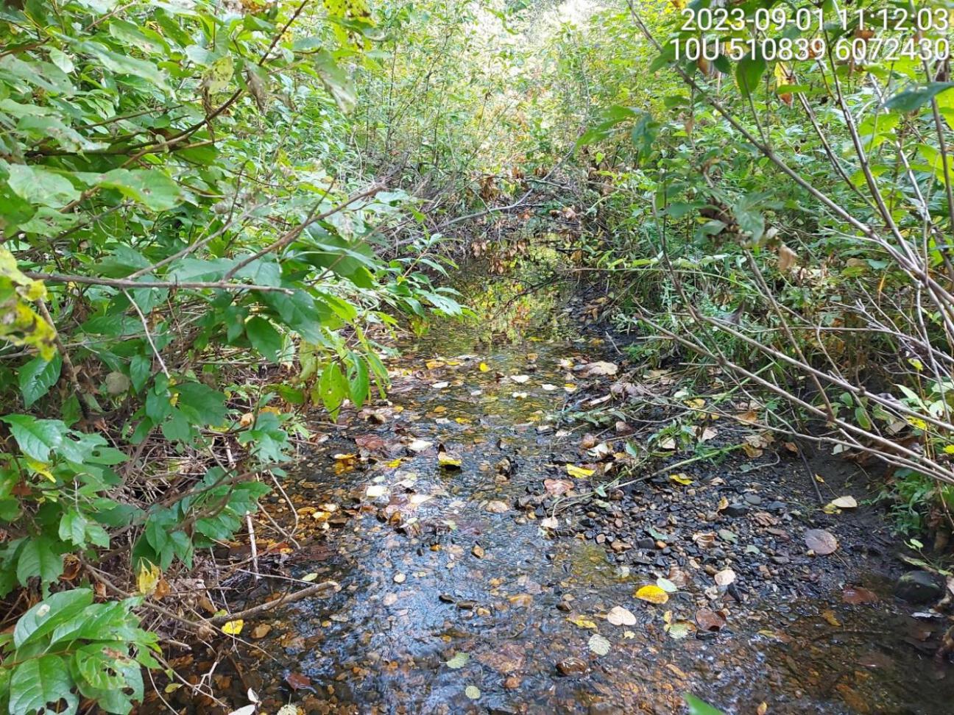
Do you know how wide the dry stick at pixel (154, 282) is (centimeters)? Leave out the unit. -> 0.7
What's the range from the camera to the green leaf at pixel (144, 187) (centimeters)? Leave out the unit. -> 74.9
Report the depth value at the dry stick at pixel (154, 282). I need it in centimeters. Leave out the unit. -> 81.5
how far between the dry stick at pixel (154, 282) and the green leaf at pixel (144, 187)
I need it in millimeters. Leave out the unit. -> 122
